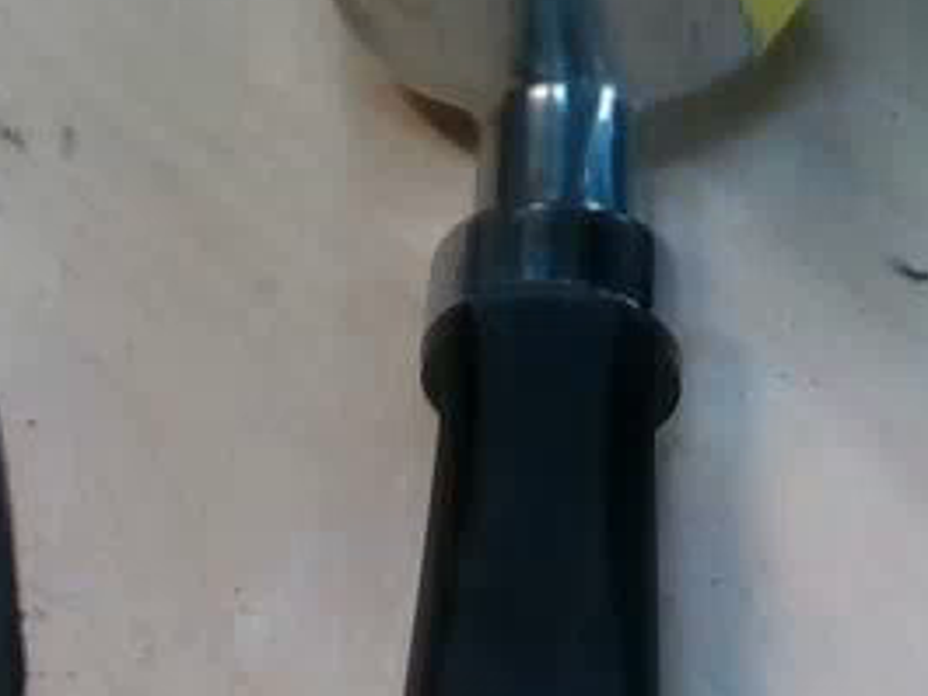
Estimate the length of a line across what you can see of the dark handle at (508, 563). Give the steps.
Physical size ≈ 2.0 cm
Endpoints: (424, 561), (652, 567)
Size in the image = sqrt((652 - 424)^2 + (567 - 561)^2) = 228 px
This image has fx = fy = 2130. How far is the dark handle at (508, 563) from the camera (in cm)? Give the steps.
Distance = focal length * physical size / size in the image = 2130 * 2.0 / 228 = 18.7 cm
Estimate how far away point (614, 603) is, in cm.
18.7
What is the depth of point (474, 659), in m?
0.183
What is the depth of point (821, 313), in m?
0.234
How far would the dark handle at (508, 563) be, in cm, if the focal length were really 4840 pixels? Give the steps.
Distance = focal length * physical size / size in the image = 4840 * 2.0 / 228 = 42.5 cm
